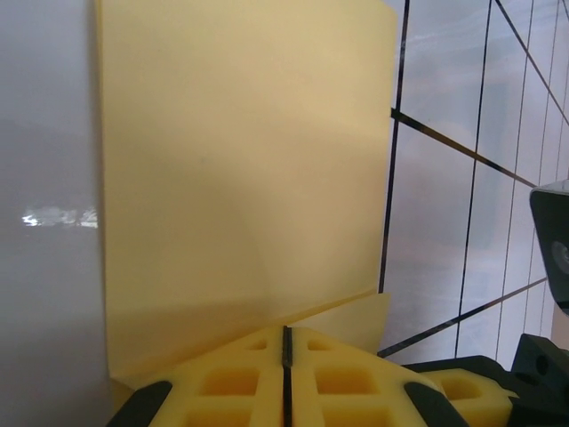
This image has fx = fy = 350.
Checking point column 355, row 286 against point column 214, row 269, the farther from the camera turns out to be point column 355, row 286.
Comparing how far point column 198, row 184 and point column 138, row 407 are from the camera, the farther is point column 198, row 184.
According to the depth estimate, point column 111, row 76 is 7cm from the camera.
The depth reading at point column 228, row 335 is 9cm.
